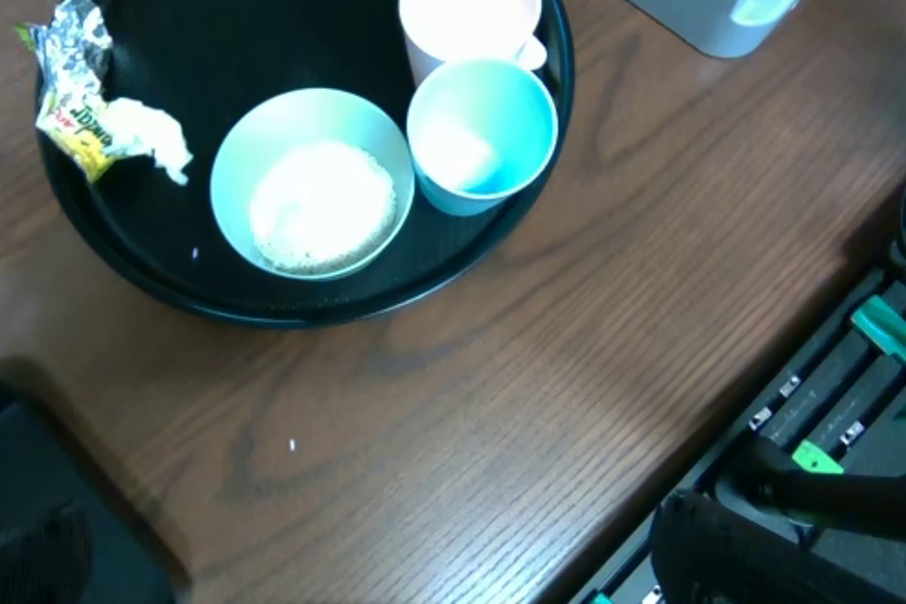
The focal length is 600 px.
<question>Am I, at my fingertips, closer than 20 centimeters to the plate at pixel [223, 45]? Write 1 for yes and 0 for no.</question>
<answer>0</answer>
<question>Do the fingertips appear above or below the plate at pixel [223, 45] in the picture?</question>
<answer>below</answer>
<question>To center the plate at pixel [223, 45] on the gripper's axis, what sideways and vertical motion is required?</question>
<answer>10.7 centimeters left / 5.7 centimeters up</answer>
